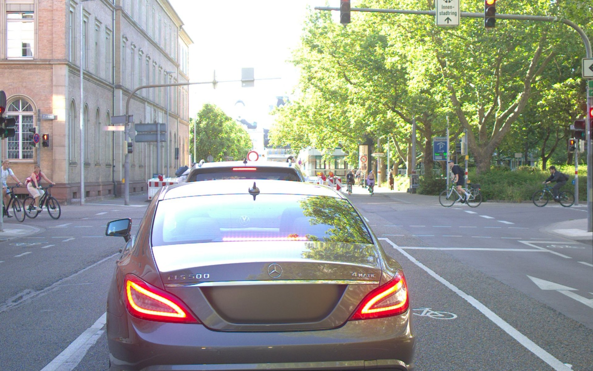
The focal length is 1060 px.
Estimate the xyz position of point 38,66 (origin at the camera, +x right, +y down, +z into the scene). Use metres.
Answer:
(-10.71, -4.80, 44.28)

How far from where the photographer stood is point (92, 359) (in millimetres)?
8571

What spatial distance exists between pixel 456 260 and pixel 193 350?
13.2 metres

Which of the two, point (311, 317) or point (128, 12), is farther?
point (128, 12)

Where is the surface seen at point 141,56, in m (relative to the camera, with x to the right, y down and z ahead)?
(-8.99, -7.35, 62.38)

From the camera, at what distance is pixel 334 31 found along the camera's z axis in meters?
69.9

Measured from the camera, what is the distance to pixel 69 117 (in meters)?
44.3

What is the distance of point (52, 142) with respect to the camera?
44350mm

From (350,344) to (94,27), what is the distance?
45558 millimetres

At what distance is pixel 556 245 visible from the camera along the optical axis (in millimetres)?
22421

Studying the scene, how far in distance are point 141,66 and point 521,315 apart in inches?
2033

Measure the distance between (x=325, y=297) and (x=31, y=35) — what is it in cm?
4105

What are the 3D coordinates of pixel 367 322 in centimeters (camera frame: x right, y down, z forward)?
(40, 77, 584)

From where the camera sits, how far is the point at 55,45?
44297 mm

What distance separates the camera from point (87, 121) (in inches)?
1852

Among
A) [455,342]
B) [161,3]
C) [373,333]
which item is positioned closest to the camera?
[373,333]

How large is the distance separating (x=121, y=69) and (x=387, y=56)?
17336 millimetres

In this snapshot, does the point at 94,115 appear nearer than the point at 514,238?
No

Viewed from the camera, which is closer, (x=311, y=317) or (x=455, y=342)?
(x=311, y=317)

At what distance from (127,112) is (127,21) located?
4.82 m

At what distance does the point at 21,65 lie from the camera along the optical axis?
1742 inches

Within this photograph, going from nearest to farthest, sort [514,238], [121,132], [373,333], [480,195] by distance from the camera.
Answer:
[373,333] < [514,238] < [480,195] < [121,132]

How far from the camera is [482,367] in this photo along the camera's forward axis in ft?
27.2
